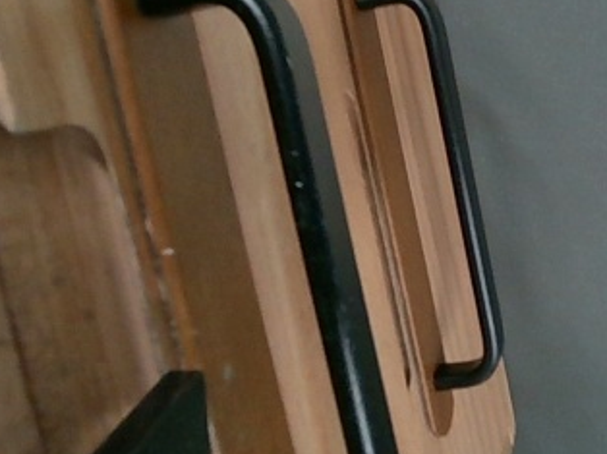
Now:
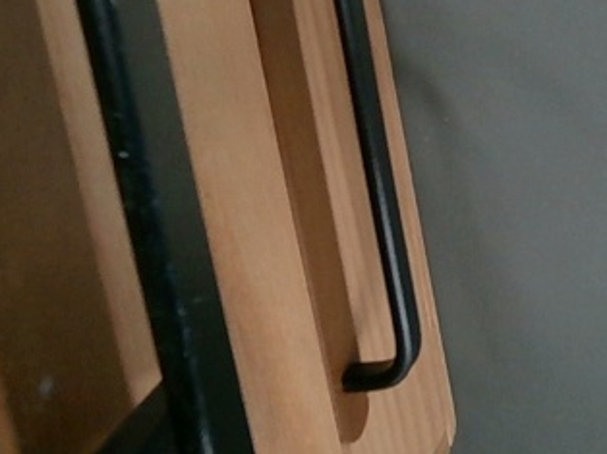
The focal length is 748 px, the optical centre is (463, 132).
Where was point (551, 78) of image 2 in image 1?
[599, 98]
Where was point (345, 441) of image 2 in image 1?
[436, 434]
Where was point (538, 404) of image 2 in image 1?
[592, 404]
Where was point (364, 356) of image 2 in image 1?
[449, 357]
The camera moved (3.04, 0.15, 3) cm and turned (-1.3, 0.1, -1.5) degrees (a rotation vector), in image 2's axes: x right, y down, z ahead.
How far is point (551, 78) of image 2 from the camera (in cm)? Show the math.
In image 1: (599, 98)
Lens distortion: small
Corrected for the turn = (599, 98) rotated by (1.3, -0.1, 1.5) degrees = (599, 85)
Parallax in x = 599 - 551 = 48 px
Pixels from centre = 599 - 463 = 136 px
Depth = (focal length · move right - pixels from centre · move ahead) / parallax = (748 · 3.04 - 136 · 3) / 48 = (2273.92 - 408) / 48 = 1865.92 / 48 = 38.9 cm
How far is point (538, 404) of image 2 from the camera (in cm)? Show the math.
In image 1: (592, 404)
Lens distortion: small
Corrected for the turn = (592, 404) rotated by (1.3, -0.1, 1.5) degrees = (583, 388)
Parallax in x = 583 - 538 = 45 px
Pixels from centre = 583 - 463 = 120 px
Depth = (focal length · move right - pixels from centre · move ahead) / parallax = (748 · 3.04 - 120 · 3) / 45 = (2273.92 - 360) / 45 = 1913.92 / 45 = 42.5 cm
